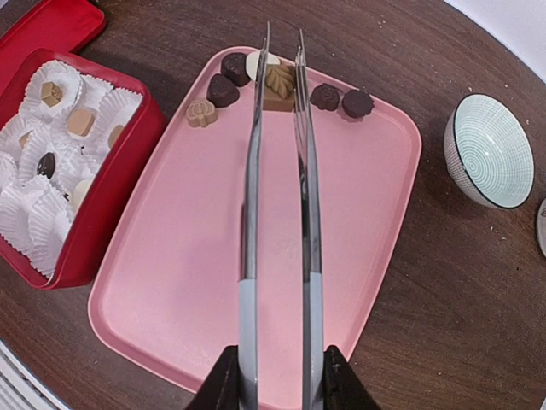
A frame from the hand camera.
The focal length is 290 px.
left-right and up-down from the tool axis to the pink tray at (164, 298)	left 0.10 meters and down 0.07 meters
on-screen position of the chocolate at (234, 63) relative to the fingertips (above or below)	above
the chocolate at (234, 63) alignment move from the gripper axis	left 0.04 meters and up 0.11 meters
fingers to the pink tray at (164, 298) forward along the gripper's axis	0.11 meters
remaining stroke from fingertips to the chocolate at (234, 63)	0.22 meters
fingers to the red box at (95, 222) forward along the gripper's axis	0.11 meters
